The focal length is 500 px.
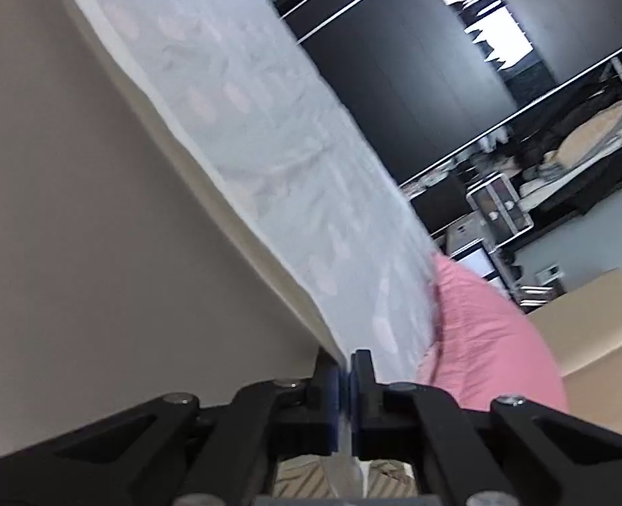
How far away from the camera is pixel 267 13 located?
138.2 centimetres

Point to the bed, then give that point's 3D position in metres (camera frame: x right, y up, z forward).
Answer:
(249, 114), at (-0.112, 0.246, 0.870)

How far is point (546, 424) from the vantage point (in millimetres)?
79

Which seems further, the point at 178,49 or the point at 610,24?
the point at 610,24

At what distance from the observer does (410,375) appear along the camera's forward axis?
34.50 inches

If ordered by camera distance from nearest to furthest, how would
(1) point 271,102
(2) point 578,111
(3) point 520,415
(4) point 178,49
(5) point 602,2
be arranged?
1. (3) point 520,415
2. (4) point 178,49
3. (1) point 271,102
4. (5) point 602,2
5. (2) point 578,111

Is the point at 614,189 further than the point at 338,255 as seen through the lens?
Yes

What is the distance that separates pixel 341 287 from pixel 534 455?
75.9cm

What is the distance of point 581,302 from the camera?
58.34 inches

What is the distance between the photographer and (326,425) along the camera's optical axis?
9.3 cm

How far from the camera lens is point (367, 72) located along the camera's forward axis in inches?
91.76

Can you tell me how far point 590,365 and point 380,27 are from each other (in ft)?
5.929

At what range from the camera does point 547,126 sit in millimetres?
2247

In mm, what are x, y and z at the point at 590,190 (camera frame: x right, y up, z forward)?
(1411, 316, 2252)

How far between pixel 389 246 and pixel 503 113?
4.791 ft

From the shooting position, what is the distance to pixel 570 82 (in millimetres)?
2108

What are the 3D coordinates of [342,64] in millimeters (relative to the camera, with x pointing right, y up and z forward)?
(146, 922, 2344)

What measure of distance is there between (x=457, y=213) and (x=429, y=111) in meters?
0.538
